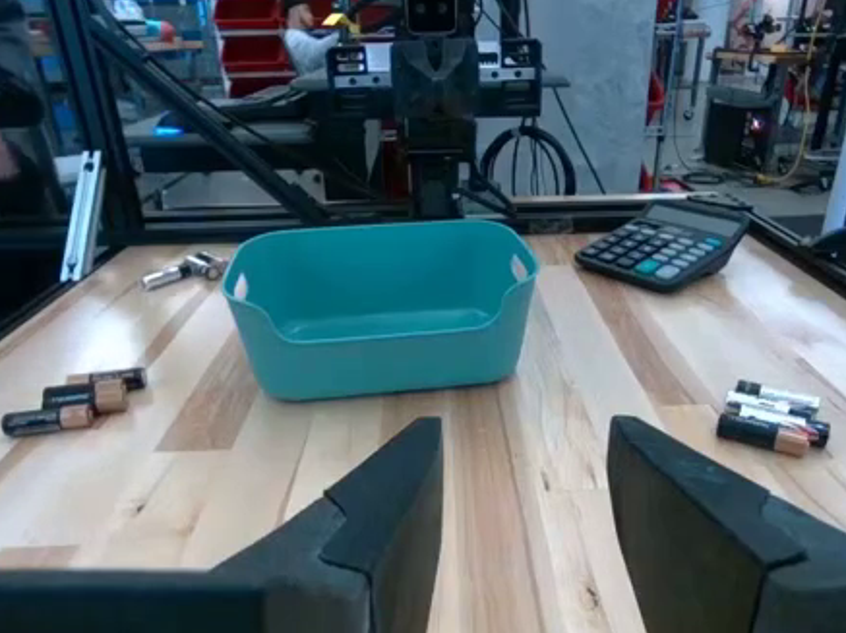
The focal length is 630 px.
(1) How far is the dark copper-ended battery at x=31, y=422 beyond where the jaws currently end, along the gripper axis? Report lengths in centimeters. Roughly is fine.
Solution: That'd be 25 centimeters.
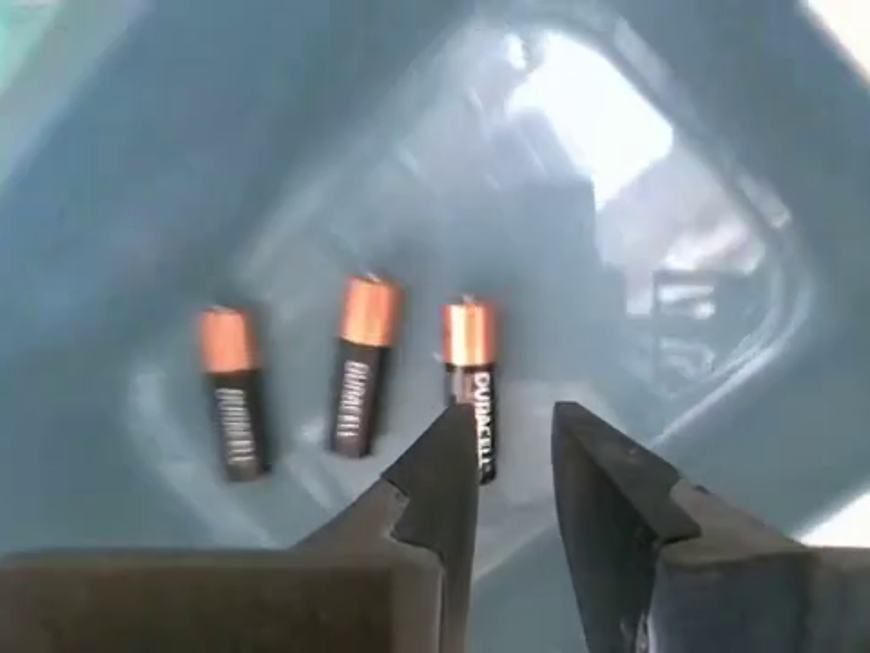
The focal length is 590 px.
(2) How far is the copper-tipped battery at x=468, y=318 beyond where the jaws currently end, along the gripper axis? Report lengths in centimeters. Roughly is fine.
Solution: That'd be 5 centimeters.
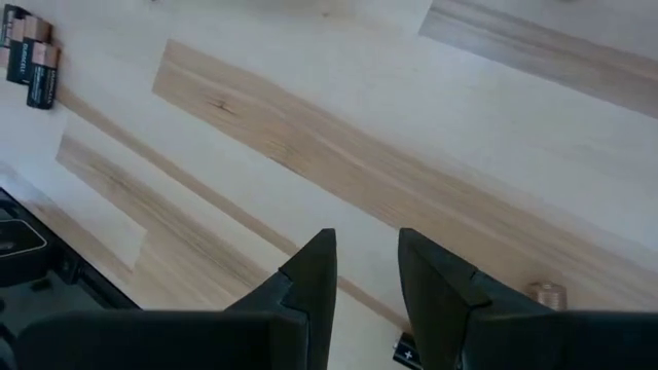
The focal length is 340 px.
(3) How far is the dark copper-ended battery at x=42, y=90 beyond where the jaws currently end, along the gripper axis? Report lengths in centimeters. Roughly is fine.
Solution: That'd be 17 centimeters.
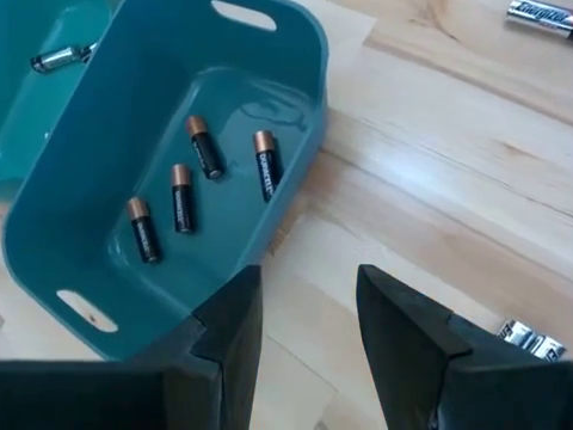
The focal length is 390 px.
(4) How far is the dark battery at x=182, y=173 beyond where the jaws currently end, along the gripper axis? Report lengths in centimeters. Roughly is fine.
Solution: That'd be 18 centimeters.
